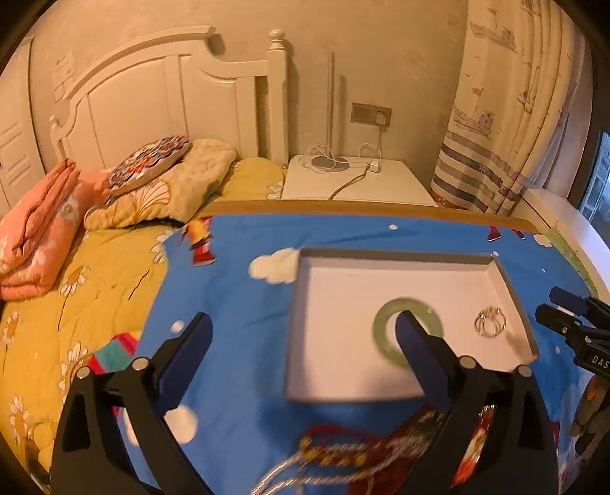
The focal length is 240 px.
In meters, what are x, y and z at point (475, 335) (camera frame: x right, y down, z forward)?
(0.202, 0.100, 0.210)

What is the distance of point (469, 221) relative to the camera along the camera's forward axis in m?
0.374

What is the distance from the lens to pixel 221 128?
0.857 meters

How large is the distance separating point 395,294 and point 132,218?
775 millimetres

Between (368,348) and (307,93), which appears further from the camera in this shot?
(307,93)

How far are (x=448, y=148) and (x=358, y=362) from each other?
813mm

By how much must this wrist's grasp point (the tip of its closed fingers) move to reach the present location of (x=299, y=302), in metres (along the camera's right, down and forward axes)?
(-0.005, 0.019, 0.111)

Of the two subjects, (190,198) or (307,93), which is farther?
(307,93)

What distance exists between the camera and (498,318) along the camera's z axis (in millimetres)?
221

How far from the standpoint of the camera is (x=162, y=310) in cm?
23.4

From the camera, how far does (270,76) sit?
0.694m

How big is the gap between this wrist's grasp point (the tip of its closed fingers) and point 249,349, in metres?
0.114

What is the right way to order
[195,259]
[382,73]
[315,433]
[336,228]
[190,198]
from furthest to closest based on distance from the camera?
[382,73], [190,198], [336,228], [195,259], [315,433]

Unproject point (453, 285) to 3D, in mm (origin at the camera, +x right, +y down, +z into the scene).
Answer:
(198, 46, 265)

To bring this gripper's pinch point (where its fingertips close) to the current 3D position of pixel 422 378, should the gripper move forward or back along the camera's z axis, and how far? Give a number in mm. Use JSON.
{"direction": "back", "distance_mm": 52}

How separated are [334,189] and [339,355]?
615 mm

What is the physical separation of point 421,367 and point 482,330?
0.217 m

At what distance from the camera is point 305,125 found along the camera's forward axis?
894mm

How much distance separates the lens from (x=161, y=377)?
62 mm

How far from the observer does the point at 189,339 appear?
8.7cm

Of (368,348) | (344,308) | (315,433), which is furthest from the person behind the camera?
(344,308)

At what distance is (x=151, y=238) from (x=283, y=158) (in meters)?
0.618

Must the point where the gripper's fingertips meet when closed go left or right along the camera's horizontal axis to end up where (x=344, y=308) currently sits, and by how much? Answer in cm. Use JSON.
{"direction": "right", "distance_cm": 4.4}

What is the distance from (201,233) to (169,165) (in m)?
0.531

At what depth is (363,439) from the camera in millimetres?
147

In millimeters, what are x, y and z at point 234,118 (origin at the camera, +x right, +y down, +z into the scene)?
(-288, -545, 829)

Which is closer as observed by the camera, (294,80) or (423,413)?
(423,413)
